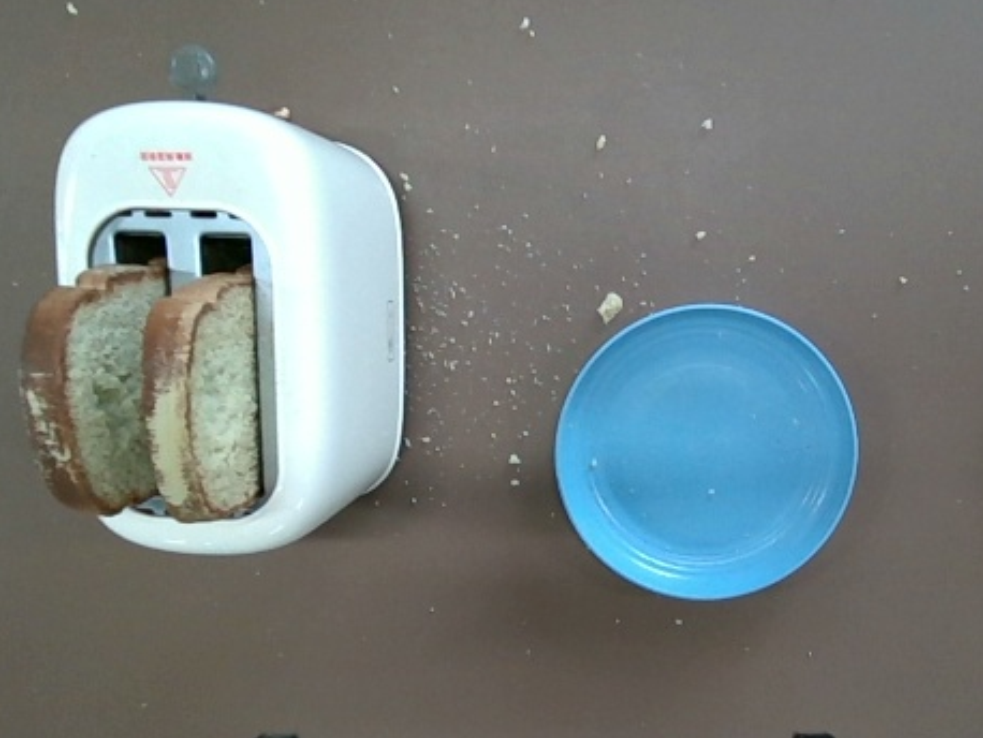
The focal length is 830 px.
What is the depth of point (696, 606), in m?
0.588
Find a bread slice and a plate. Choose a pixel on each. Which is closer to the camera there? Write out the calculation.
Bread slice: at (82, 344), depth ≈ 34.3 cm
Plate: at (707, 430), depth ≈ 55.8 cm
Depths: 34.3 < 55.8
Answer: bread slice
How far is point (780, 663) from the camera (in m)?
0.595
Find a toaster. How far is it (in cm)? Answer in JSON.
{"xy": [196, 183], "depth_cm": 38.4}
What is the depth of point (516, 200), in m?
0.538
